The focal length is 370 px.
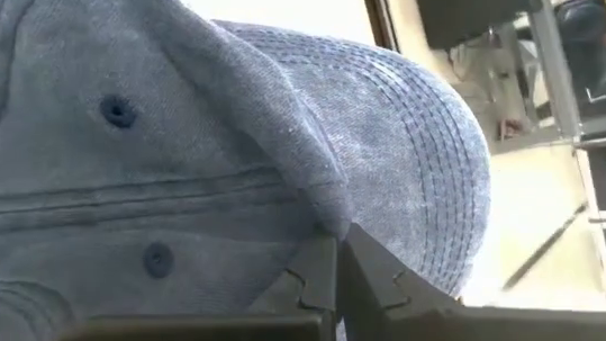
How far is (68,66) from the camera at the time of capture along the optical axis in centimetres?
10.2

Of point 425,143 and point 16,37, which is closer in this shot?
point 16,37

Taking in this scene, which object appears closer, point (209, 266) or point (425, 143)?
point (209, 266)

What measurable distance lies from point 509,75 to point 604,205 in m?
2.396

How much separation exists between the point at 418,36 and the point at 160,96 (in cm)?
233.4

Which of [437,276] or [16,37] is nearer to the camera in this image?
[16,37]

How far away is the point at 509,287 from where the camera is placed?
8.764 ft

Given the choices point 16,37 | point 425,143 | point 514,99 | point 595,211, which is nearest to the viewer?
point 16,37

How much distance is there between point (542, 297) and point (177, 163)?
12.291 ft

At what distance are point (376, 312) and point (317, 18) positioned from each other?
0.341 m

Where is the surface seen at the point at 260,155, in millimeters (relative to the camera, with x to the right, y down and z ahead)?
(-12, -4, 105)

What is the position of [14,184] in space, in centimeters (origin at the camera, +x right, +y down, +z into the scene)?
(-8.3, 0.4, 10.2)

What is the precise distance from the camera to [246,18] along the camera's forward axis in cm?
30.0

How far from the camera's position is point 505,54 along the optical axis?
2.416 meters

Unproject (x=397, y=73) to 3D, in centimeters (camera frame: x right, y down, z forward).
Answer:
(3.6, -3.7, 13.9)

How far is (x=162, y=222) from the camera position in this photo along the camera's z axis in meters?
0.107

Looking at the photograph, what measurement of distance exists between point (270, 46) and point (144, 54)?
0.144 feet

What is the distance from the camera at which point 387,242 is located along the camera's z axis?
0.121 m

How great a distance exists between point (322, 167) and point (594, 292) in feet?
17.204

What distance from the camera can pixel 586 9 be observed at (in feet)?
6.838

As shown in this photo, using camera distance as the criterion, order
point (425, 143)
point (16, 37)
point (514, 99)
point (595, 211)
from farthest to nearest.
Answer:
point (595, 211) > point (514, 99) > point (425, 143) > point (16, 37)

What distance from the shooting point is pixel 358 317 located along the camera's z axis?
0.252 ft

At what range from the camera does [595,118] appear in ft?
6.600
